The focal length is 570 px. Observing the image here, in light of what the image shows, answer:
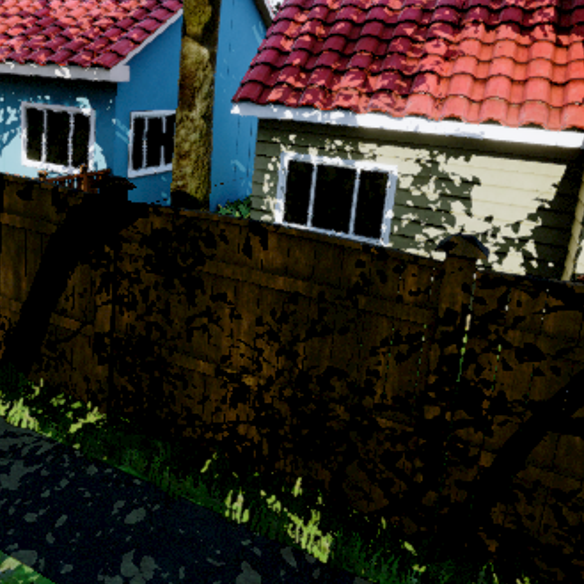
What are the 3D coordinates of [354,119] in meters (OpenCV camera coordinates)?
(0.96, -2.73, 8.78)

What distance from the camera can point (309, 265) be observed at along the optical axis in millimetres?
5036

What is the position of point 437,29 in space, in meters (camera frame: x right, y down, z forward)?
(2.39, -4.36, 9.17)

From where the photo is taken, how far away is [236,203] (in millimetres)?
16616

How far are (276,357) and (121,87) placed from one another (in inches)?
296

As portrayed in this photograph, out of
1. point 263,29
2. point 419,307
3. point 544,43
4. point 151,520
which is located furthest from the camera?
point 263,29

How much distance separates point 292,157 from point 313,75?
4.74ft

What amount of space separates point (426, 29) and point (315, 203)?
3477 millimetres

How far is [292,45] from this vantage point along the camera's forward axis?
9724 millimetres

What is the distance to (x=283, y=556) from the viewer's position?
16.6 ft

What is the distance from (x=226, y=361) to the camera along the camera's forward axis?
221 inches

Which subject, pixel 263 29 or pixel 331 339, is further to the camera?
pixel 263 29

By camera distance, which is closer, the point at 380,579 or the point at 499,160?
the point at 380,579

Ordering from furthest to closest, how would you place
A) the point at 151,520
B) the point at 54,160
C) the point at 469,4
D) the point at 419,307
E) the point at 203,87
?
the point at 54,160, the point at 469,4, the point at 203,87, the point at 151,520, the point at 419,307

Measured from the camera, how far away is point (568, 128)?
8.37 meters

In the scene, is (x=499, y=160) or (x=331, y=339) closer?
(x=331, y=339)

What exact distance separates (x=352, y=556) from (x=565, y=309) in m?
2.57

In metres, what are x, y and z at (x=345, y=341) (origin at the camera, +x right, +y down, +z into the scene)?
(0.42, 0.38, 5.14)

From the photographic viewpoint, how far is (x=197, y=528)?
17.0 ft

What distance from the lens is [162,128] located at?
40.2 ft

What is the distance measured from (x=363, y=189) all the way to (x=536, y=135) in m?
2.68

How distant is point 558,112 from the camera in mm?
8091

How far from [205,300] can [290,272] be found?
0.94 m
